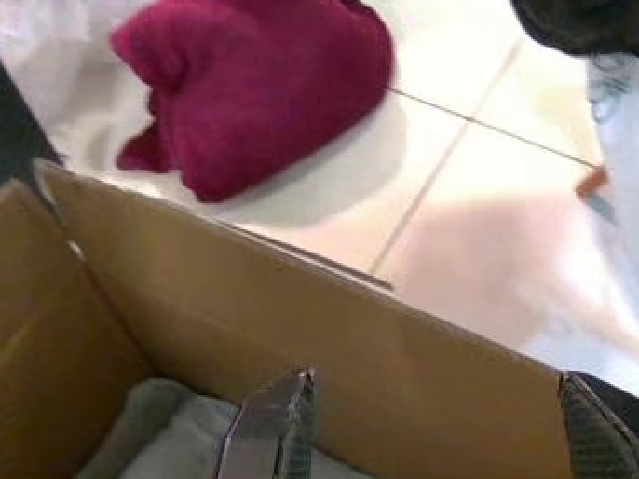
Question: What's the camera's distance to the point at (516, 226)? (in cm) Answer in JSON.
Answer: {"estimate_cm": 90.6}

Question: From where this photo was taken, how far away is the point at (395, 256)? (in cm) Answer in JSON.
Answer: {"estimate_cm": 90.2}

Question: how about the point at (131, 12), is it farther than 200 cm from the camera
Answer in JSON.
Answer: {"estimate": false}

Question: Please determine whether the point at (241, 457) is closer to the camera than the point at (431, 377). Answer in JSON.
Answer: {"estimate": true}

